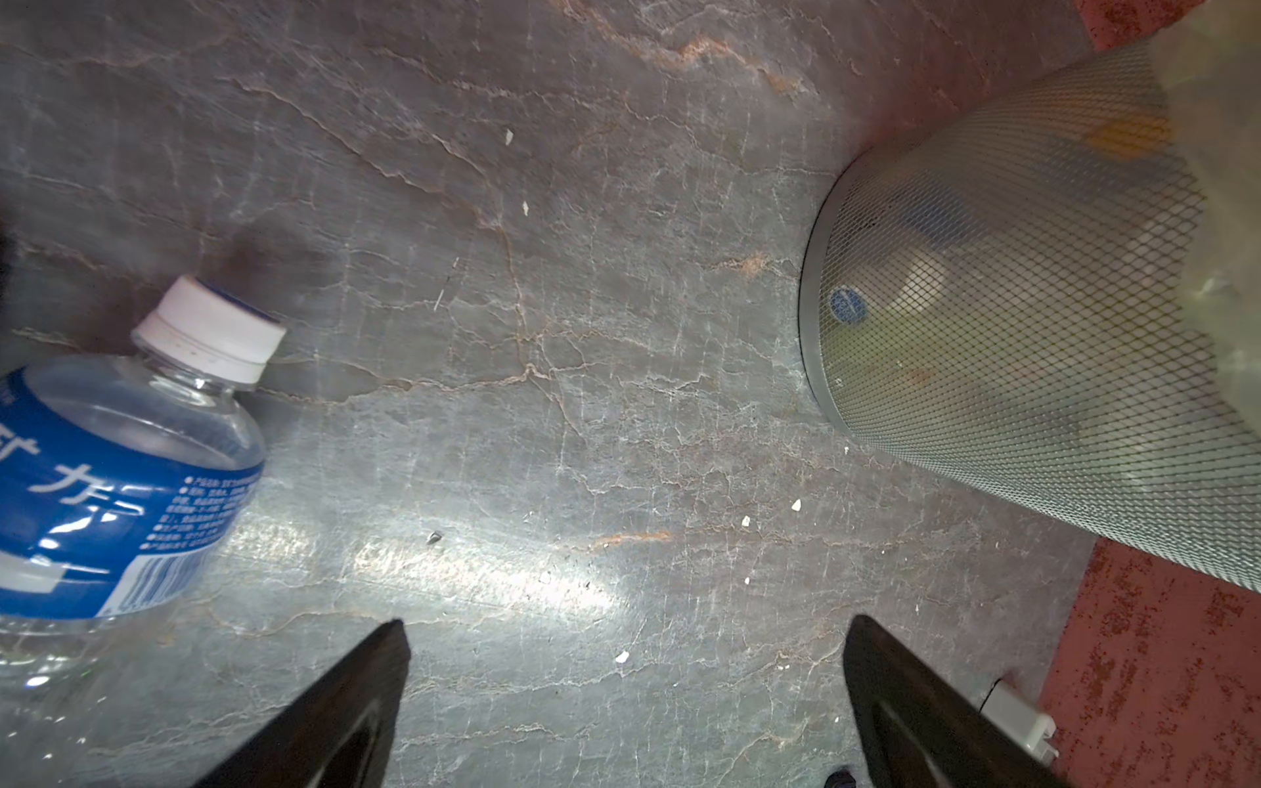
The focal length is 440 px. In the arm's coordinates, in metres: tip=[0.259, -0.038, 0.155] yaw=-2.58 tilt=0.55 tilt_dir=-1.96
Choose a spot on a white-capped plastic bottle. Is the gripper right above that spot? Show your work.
White-capped plastic bottle: pixel (129, 436)
Where the gripper would land: (496, 455)
Error right in the image ≈ -0.105 m
Error up in the image ≈ 0.036 m
Image right, in the arm's axes = (cos(yaw), sin(yaw)) = (cos(-2.58), sin(-2.58)) = (-0.846, -0.533)
Image up, in the arm's axes = (-sin(yaw), cos(yaw)) = (0.533, -0.846)
Move = error right × image right + error up × image up = -0.105 × (-0.846, -0.533) + 0.036 × (0.533, -0.846) = (0.108, 0.026) m
New position = tip + move = (0.259, -0.038) + (0.108, 0.026) = (0.367, -0.012) m
Distance to move = √(0.108² + 0.026²) = 0.111 m
Lined up (within 0.02 m)? 0.111 ≥ 0.02, so no
